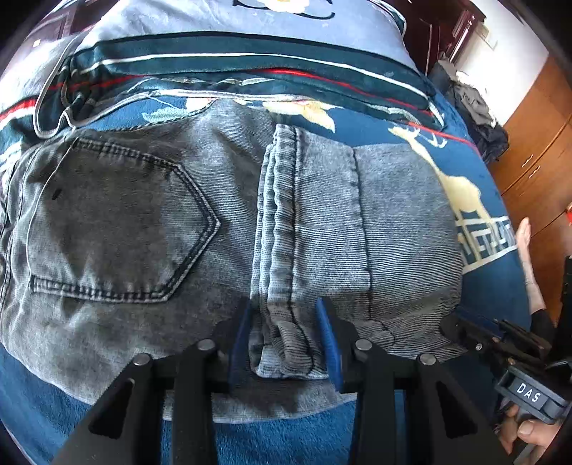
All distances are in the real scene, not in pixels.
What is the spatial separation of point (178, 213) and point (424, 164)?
202 millimetres

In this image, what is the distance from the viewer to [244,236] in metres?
0.135

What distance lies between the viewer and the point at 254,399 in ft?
0.276

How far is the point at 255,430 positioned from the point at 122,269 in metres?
0.116

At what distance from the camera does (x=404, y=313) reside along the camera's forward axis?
0.123m

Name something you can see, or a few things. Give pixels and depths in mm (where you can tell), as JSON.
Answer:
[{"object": "pillow", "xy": [250, 61], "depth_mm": 222}, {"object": "wooden cabinet", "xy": [536, 150]}, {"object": "hem band", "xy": [282, 229]}]

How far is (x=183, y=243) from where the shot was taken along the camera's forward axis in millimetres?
120

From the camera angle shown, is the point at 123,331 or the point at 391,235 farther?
the point at 391,235

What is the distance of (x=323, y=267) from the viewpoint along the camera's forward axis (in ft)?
0.416

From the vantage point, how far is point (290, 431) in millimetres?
94

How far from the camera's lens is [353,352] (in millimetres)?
75

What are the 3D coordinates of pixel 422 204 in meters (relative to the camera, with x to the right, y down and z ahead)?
(0.113, -0.034, 0.150)

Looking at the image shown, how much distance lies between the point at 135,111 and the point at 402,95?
38.4 centimetres

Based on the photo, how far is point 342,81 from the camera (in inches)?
9.66

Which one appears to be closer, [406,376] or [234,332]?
[406,376]

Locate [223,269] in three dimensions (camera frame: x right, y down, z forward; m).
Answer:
(-0.035, 0.014, 0.126)

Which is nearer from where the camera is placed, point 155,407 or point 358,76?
point 155,407

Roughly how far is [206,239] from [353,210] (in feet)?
0.325
